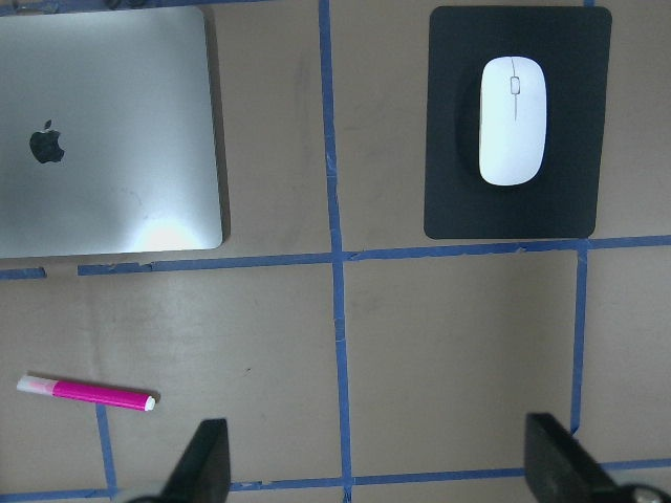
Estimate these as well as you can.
Prompt: Which is farther out, pixel (175, 458) or the mouse at (514, 121)?
Response: pixel (175, 458)

Prompt: Compute the depth of pixel (226, 78) in camera coordinates. (Unit: millimetres) Digits only.
Response: 438

Prompt: Pixel (1, 264): less than 300 mm from camera?
Response: no

Prompt: Depth to pixel (501, 337), please. (Unit: millimetres) Digits only.
Response: 486

Prompt: So how far away from us is pixel (505, 204) in this picture in millimetres? Digits only.
Response: 462

Prompt: I'd like the distance from the camera to pixel (318, 25). (Unit: millimetres) Digits only.
Response: 432

Prompt: Next, the distance between the mouse at (514, 121) and pixel (501, 337). (Unit: millimetres) Digits only.
Response: 210

Prompt: At what distance from the camera does pixel (38, 361) appear in millimetres? Digits only.
Response: 482

